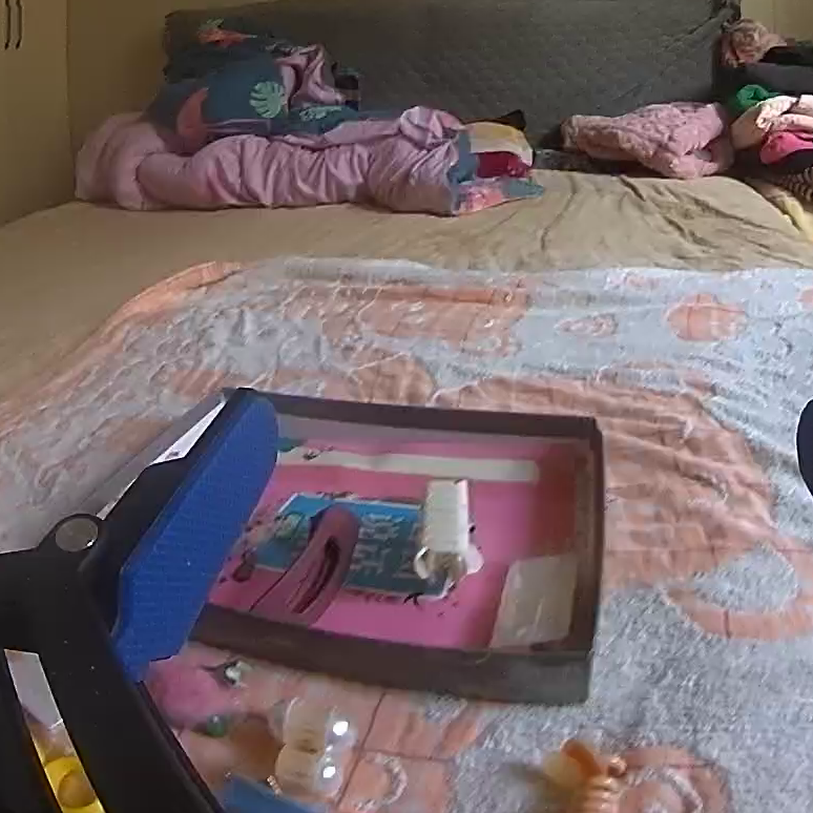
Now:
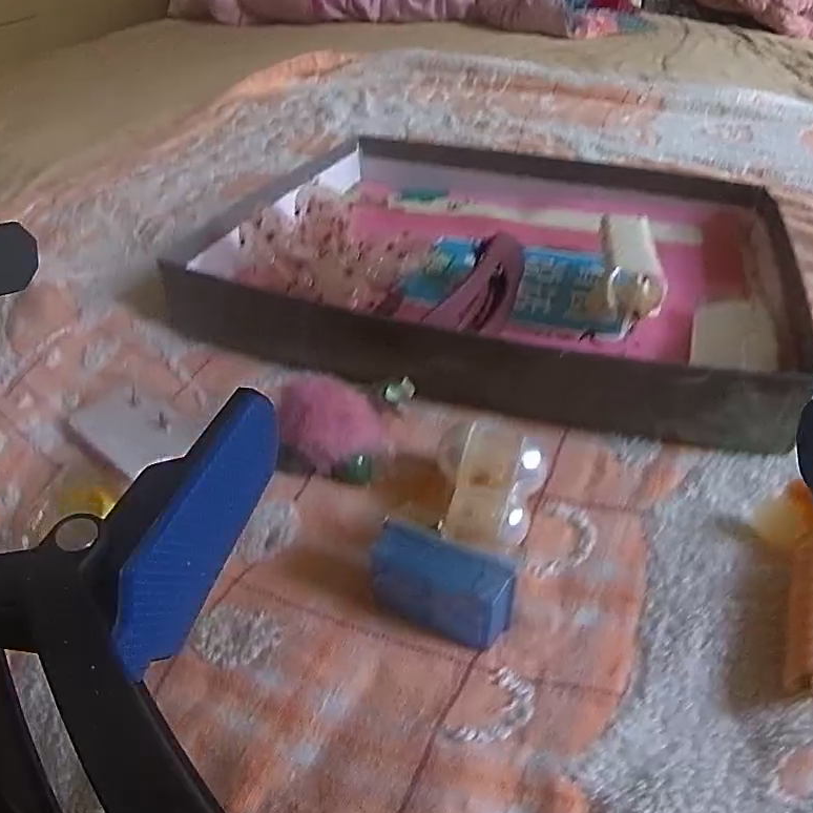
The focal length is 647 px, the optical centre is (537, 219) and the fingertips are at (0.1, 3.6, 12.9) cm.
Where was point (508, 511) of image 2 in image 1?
[322, 768]
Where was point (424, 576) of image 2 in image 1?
out of view
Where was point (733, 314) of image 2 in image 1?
[541, 571]
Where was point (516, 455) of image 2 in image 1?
[327, 726]
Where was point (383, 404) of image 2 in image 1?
[227, 681]
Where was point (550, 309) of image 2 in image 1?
[383, 569]
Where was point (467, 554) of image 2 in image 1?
[288, 804]
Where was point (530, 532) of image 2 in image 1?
[351, 777]
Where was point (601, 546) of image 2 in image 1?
[410, 788]
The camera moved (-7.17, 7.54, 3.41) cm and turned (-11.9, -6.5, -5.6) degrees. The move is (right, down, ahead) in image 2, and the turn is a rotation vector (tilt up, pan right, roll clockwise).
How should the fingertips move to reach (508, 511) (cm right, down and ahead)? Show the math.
In image 1: (322, 768)
Lens distortion: too large to triangulate
Depth ≈ 19.0 cm
Right of the camera ≈ -0.9 cm
Down from the camera ≈ 9.2 cm
From the fingertips = (right, down, depth) - fingertips = (-0.9, 9.2, 19.0) - (0.1, 3.6, 12.9) = (-1.0, 5.6, 6.1) cm
Would closing now pinch that exact spot? no
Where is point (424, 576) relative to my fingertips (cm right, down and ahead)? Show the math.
In image 1: out of view, so can't triangulate
Depth ≈ 15.9 cm
Right of the camera ≈ -3.2 cm
Down from the camera ≈ 10.0 cm
From the fingertips = (right, down, depth) - fingertips = (-3.2, 10.0, 15.9) - (0.1, 3.6, 12.9) = (-3.3, 6.4, 3.0) cm
Would closing now pinch that exact spot? no
